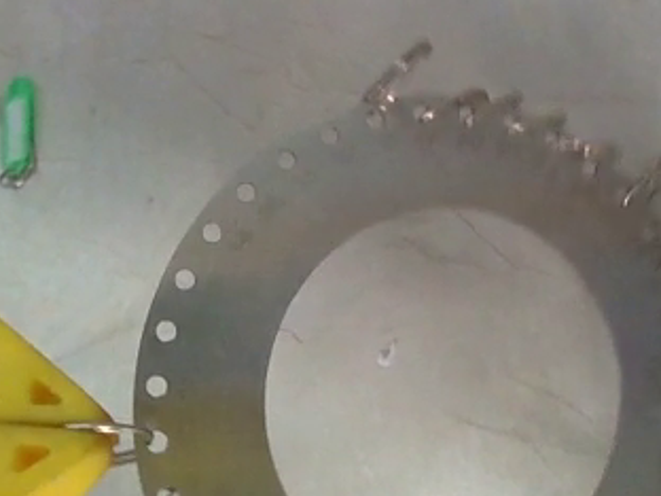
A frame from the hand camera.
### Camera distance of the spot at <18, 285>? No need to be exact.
41cm

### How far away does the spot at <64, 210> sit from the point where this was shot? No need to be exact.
40cm

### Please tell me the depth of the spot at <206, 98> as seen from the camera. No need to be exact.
34cm

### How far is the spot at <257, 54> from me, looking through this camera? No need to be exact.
32cm

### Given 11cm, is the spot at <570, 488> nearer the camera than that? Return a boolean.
False

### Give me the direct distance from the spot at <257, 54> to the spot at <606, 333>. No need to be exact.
17cm

